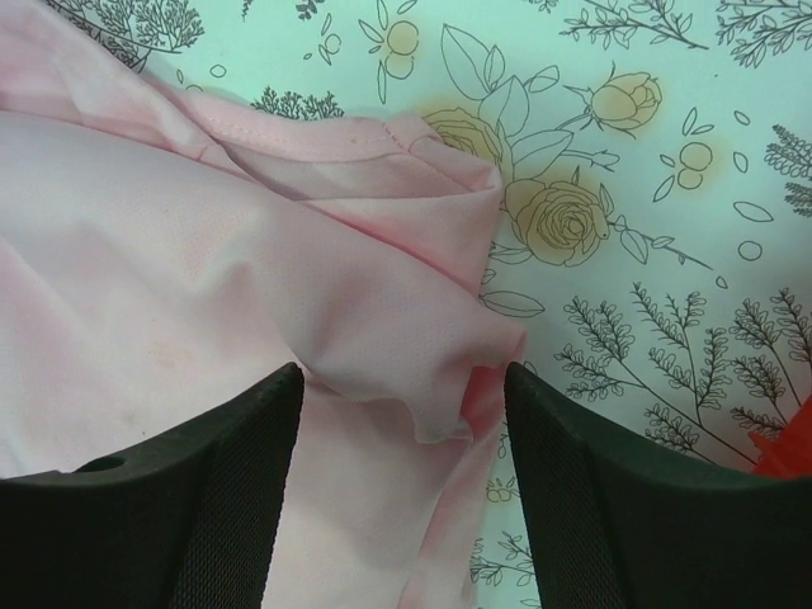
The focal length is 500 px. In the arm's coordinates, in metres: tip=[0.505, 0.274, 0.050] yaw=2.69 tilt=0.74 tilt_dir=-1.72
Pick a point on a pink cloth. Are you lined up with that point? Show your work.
Pink cloth: at (198, 241)
Spot straight below the gripper: (401, 374)
Offset right in the picture ~ -0.059 m
Offset up in the picture ~ 0.039 m
Picture right, in the arm's axes = (cos(yaw), sin(yaw)) = (cos(2.69), sin(2.69)) = (-0.900, 0.436)
Picture up, in the arm's axes = (-sin(yaw), cos(yaw)) = (-0.436, -0.900)
Move = offset right * picture right + offset up * picture up = -0.059 * (-0.900, 0.436) + 0.039 * (-0.436, -0.900) = (0.036, -0.061) m
Target = tip + move = (0.505, 0.274) + (0.036, -0.061) = (0.541, 0.213) m
Distance to move = sqrt(0.036**2 + (-0.061)**2) = 0.071 m
Lined up (within 0.02 m)? 0.071 >= 0.02, so no
